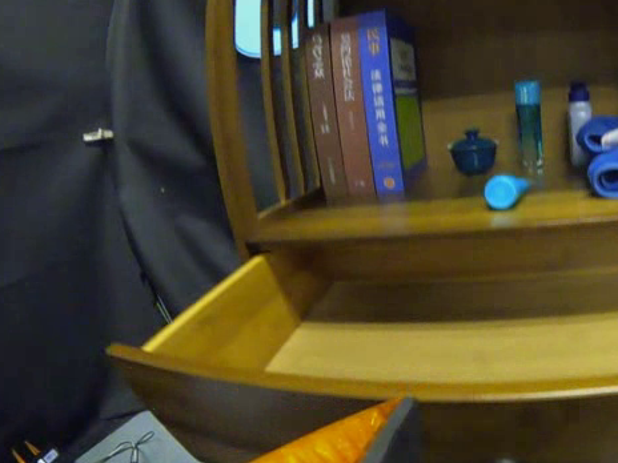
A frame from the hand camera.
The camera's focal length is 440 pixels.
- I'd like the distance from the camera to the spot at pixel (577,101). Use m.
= 0.466
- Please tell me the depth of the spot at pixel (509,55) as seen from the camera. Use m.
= 0.572
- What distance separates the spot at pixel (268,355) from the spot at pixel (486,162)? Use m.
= 0.391
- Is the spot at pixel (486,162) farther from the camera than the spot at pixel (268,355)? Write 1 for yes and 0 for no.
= 1
